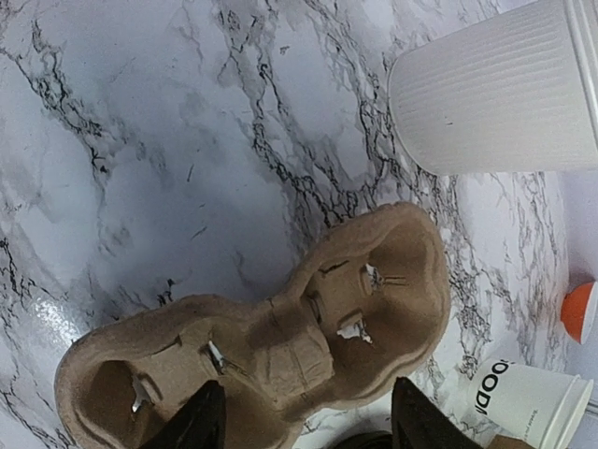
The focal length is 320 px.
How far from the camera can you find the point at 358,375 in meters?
0.17

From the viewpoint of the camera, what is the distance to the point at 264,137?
16.7cm

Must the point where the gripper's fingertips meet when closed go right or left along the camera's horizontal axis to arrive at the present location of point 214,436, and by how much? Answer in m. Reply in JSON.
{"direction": "left", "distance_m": 0.029}

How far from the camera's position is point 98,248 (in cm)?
13.1

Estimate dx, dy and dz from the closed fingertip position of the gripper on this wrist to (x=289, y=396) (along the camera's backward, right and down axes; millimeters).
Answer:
(-43, -8, 25)

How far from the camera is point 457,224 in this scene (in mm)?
248

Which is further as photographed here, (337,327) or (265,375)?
(337,327)

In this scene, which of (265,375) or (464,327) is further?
(464,327)

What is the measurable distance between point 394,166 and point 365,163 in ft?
0.09

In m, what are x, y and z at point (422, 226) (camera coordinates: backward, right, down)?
(-0.167, 0.065, -0.002)

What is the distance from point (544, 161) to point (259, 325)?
0.578 feet

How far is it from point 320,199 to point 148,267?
0.339 feet

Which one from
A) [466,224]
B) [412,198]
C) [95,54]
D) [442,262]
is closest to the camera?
[95,54]

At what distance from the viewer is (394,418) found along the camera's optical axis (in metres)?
0.09

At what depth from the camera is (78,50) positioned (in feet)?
0.38

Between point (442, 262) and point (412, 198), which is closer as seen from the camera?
point (442, 262)

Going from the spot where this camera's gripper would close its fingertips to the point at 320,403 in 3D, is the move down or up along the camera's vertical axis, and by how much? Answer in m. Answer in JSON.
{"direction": "down", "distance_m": 0.036}

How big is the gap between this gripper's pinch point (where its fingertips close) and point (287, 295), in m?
0.05

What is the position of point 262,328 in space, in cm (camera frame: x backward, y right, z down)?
(-13.2, -1.9, 4.3)

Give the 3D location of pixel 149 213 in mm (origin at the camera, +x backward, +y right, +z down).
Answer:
(-142, -76, -8)

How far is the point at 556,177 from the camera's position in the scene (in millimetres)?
374

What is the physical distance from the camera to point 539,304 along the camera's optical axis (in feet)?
1.20

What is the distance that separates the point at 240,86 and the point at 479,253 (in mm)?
251

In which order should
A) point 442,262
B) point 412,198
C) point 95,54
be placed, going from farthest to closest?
point 412,198 → point 442,262 → point 95,54

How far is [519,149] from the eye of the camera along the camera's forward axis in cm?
14.6

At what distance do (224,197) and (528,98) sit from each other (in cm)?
16.4

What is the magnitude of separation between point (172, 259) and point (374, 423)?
20.3cm
